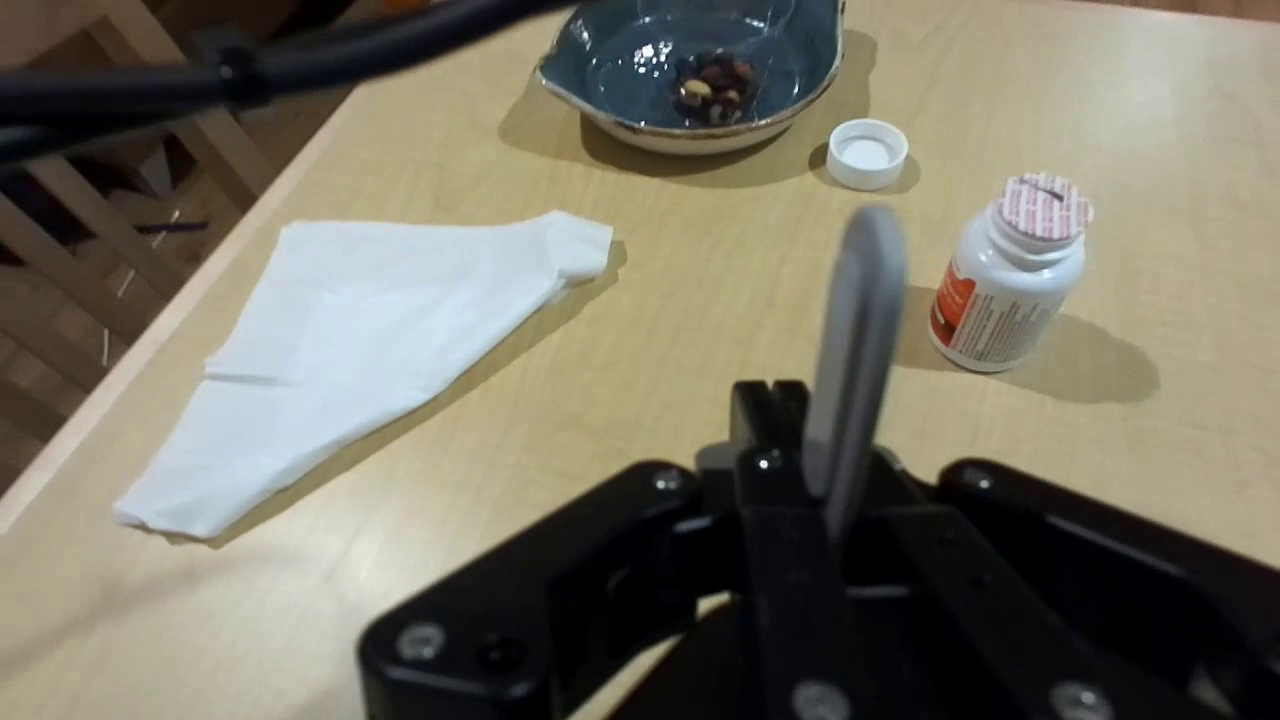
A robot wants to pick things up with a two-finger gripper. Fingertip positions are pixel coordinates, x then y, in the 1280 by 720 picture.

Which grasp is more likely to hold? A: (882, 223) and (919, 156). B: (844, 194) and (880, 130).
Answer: B

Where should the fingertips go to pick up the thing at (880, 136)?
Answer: [[809, 153], [921, 170]]

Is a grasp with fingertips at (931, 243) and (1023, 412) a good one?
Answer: No

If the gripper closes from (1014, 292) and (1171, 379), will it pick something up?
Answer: No

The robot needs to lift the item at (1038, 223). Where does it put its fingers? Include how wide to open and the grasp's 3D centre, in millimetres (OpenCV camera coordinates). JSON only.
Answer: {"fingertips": [[925, 285], [1105, 240]], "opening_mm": 84, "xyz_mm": [161, -43, 319]}

